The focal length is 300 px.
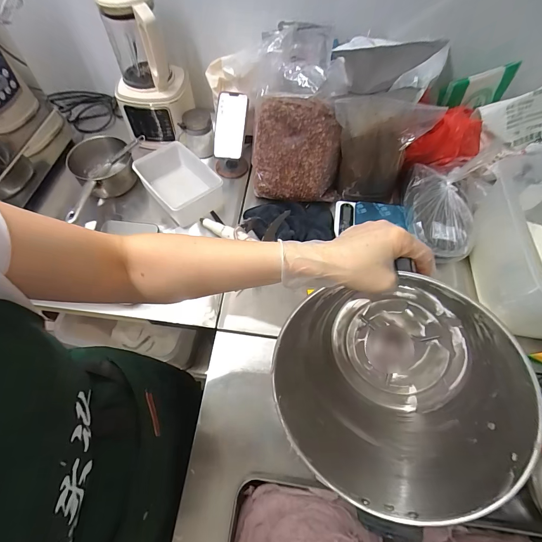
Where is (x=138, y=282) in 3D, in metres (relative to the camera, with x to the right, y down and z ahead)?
(-0.141, 0.013, 0.313)

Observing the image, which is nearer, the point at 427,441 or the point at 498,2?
the point at 427,441

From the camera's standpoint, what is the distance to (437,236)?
2.254 ft

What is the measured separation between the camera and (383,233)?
1.028 ft

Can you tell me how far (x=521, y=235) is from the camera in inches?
25.32

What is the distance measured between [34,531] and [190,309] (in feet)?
1.475

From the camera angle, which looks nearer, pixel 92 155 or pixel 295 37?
pixel 295 37

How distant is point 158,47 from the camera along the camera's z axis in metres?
0.731

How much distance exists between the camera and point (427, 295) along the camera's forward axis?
52.9cm

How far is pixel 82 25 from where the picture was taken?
33.27 inches

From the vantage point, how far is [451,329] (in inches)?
20.28

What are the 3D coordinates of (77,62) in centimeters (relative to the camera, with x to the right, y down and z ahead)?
(-61.4, -66.1, 92.9)

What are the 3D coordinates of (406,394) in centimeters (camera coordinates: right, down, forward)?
(23.8, 21.8, 54.1)

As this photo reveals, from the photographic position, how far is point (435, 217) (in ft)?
2.282

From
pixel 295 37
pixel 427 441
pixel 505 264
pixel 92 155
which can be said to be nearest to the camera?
pixel 427 441

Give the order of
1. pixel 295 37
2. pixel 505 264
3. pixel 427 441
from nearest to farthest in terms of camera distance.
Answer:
pixel 427 441, pixel 505 264, pixel 295 37

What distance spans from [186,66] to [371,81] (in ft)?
1.849

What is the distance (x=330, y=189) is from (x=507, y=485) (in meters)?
0.654

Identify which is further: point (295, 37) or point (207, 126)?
point (207, 126)

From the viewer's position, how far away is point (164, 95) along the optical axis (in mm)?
787

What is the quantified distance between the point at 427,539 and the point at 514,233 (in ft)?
1.914

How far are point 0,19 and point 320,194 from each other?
0.815 meters

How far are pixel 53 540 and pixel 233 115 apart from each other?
33.48 inches
